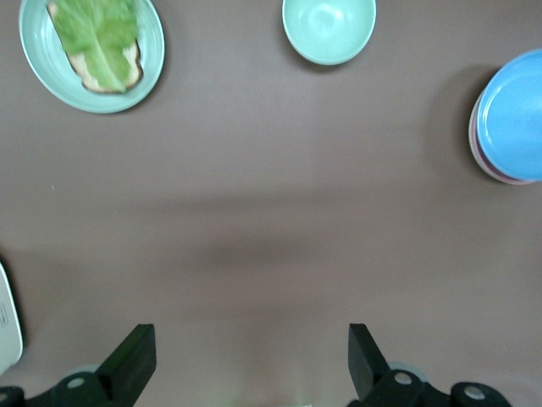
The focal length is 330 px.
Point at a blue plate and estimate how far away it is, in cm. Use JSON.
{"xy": [509, 122], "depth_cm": 56.1}
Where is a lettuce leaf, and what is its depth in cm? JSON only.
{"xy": [95, 29], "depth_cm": 45.8}
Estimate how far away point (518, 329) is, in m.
0.672
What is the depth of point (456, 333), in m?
0.663
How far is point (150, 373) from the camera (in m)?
0.142
